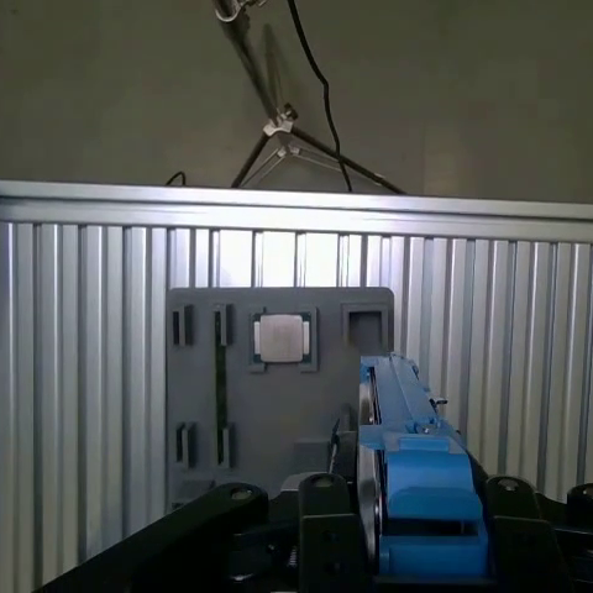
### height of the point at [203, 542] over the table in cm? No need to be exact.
36

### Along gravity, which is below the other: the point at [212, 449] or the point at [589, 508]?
point at [212, 449]

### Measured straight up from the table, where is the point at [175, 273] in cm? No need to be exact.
0

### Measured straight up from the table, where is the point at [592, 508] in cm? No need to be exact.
35

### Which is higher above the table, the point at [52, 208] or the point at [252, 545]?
point at [252, 545]

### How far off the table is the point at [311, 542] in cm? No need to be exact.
37

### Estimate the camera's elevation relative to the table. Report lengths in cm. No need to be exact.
46

